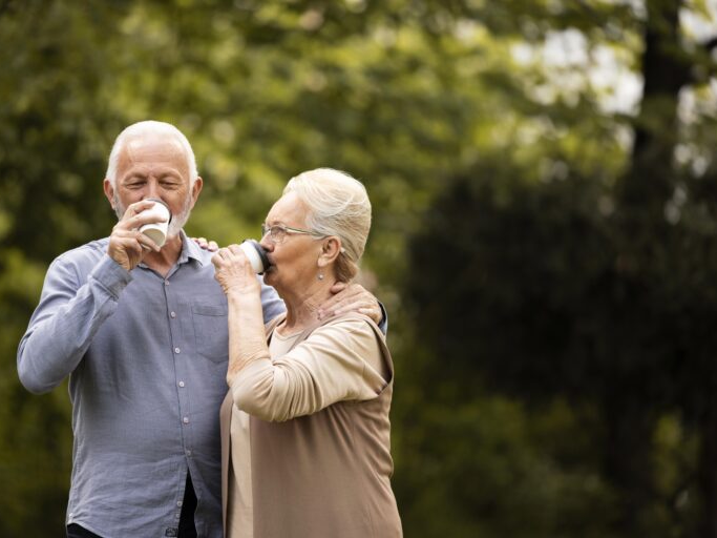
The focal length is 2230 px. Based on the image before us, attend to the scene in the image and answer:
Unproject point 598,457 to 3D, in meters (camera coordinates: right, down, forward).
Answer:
(1.80, 1.41, 16.65)

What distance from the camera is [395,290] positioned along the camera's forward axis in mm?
16761

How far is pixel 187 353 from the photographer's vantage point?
6061 mm

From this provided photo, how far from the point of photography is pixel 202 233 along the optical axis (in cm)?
1646

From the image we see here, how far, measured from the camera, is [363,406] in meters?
5.63

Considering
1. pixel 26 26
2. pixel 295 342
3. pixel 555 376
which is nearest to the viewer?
pixel 295 342

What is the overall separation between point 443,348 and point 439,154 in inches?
82.8

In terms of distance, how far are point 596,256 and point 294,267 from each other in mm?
8437

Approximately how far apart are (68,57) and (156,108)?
3.57 meters

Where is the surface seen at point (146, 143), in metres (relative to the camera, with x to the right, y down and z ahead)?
(-0.57, -0.34, 5.95)

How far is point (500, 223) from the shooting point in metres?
15.0

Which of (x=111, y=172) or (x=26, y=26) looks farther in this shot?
(x=26, y=26)

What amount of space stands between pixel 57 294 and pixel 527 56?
47.3ft

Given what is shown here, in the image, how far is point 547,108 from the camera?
15431mm

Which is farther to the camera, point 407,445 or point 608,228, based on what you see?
point 407,445

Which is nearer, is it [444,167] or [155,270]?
[155,270]

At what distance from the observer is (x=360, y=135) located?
17190 mm

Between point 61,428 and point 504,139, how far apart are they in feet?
17.8

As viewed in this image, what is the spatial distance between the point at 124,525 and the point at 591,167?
9566 millimetres

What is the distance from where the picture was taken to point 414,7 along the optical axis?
15172 millimetres

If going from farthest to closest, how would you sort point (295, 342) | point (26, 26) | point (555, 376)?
point (555, 376) > point (26, 26) > point (295, 342)

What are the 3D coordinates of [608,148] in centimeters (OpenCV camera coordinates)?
(176, -85, 1567)

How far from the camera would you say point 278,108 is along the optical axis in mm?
17263
